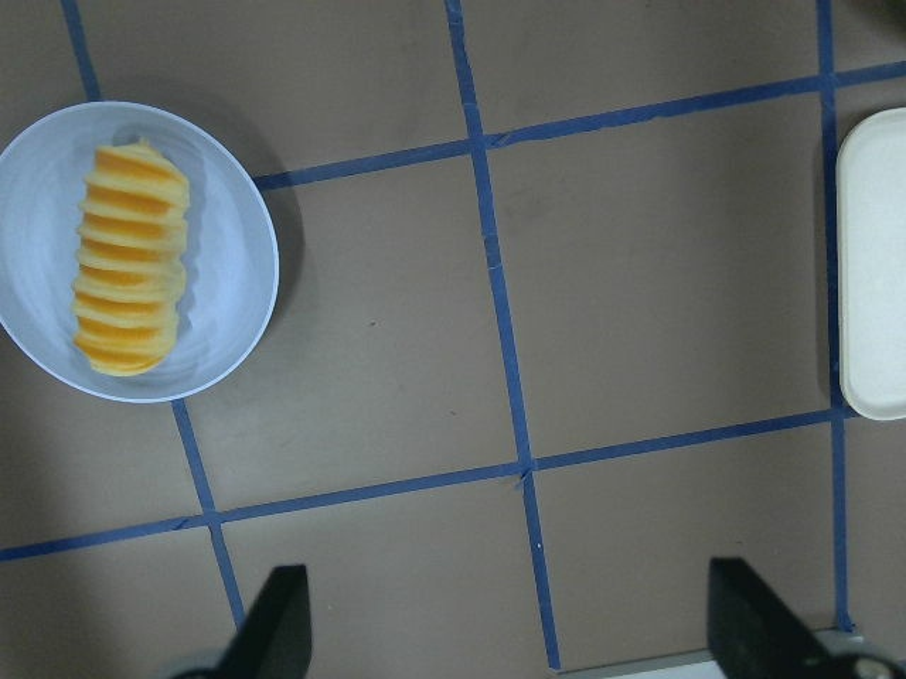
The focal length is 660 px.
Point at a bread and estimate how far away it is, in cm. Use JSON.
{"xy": [130, 258], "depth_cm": 41.8}
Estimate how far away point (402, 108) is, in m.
0.440
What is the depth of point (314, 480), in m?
0.504
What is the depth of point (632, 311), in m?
0.476
